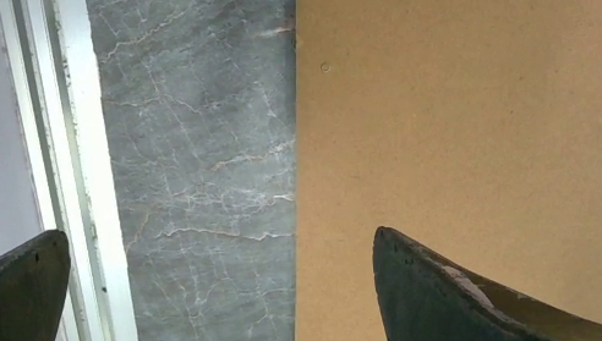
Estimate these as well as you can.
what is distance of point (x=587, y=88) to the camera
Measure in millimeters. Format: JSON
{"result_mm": 229}

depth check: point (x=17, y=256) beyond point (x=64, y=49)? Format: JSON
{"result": false}

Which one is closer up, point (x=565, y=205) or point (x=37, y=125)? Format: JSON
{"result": "point (x=565, y=205)"}

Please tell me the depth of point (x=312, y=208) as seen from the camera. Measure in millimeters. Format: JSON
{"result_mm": 260}

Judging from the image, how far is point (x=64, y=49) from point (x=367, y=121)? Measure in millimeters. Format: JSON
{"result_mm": 161}

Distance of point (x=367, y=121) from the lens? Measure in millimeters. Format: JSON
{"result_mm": 242}

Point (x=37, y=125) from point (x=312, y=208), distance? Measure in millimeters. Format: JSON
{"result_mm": 179}

